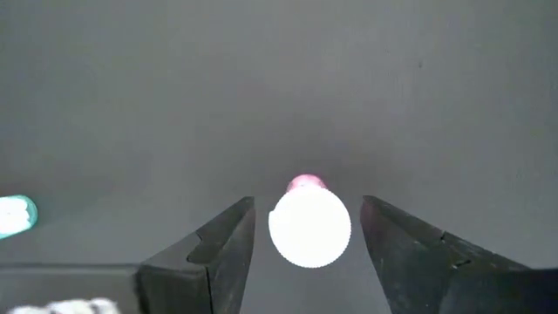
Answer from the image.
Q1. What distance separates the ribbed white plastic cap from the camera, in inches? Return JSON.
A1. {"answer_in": 3.7}

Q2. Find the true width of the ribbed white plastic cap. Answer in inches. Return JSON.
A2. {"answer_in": 1.1}

